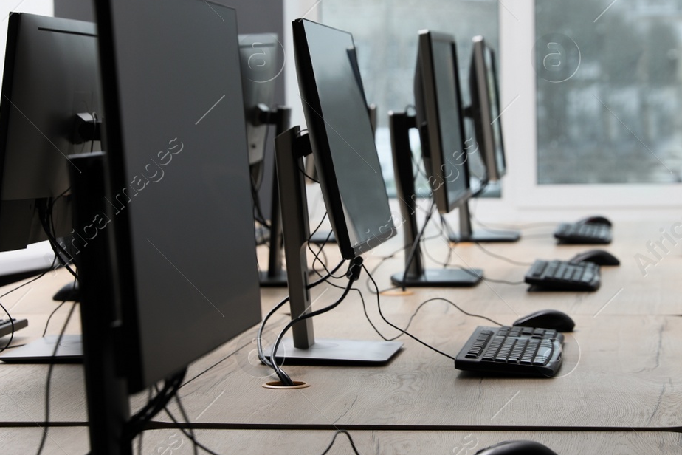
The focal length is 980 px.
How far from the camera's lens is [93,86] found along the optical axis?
5.44 ft

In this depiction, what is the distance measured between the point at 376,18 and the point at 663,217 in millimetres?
1526

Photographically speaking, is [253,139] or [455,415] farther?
[253,139]

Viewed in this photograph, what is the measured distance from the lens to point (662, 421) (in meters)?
1.29

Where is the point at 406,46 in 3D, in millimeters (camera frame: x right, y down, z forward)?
(291, -806, 4337)

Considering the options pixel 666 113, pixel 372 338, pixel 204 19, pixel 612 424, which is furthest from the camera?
pixel 666 113

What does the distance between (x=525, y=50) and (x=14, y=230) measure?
2988mm

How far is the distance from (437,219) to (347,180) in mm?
2030

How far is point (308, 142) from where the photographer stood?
165 cm

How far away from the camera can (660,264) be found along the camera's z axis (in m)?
2.66

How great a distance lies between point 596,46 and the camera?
13.6ft

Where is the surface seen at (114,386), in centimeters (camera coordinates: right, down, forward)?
(-21, 15, 93)

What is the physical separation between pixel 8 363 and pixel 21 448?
0.54 meters

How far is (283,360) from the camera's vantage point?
1.70 meters

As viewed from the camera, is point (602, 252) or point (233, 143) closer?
point (233, 143)

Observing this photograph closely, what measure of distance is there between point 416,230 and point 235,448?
3.89 ft

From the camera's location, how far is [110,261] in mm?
943

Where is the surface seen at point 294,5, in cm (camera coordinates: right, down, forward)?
(-20, -98, 433)

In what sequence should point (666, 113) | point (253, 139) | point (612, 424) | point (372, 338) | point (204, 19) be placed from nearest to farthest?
point (204, 19), point (612, 424), point (372, 338), point (253, 139), point (666, 113)

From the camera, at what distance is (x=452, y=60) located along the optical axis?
2.55 meters

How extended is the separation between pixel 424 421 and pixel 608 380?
0.35 metres

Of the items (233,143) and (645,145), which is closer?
(233,143)

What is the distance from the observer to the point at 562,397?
1426mm
